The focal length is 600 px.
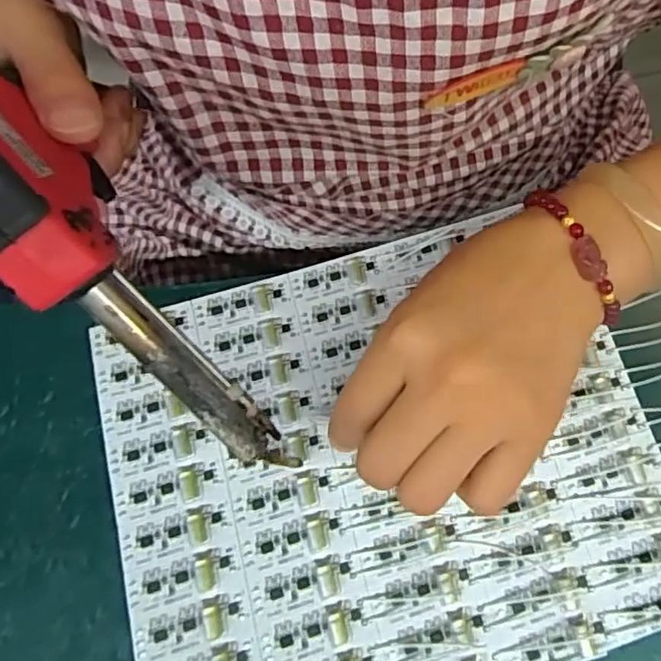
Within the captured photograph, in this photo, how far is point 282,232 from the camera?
397 mm

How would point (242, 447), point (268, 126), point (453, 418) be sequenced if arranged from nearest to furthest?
point (453, 418)
point (242, 447)
point (268, 126)

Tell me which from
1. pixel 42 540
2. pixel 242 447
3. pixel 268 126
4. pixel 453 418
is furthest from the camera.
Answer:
pixel 42 540

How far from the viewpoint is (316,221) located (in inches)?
14.48

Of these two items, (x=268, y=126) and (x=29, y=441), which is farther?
(x=29, y=441)

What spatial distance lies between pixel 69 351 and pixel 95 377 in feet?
0.07

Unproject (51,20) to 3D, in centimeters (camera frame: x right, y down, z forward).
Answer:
(-10.1, -11.8, 23.9)

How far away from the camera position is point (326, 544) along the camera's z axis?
272 millimetres

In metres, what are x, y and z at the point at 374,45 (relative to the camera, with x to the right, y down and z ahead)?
(0.016, -0.097, 0.196)

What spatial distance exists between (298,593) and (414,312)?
0.14 metres

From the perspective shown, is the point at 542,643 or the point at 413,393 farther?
the point at 542,643

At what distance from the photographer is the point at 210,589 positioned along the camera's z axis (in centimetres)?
27.4

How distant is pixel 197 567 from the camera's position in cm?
27.5

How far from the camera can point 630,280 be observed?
21.6 cm

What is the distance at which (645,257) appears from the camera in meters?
0.21

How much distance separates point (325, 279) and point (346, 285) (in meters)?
0.01

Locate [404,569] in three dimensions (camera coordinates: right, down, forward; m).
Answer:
(0.035, 0.099, 0.265)

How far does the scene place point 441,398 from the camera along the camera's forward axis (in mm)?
199

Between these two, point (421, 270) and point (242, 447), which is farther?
point (421, 270)

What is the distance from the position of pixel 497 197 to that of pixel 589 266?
16.0cm

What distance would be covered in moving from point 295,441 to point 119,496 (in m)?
0.08

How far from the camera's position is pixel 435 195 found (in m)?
0.34

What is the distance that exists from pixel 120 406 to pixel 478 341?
0.578 feet
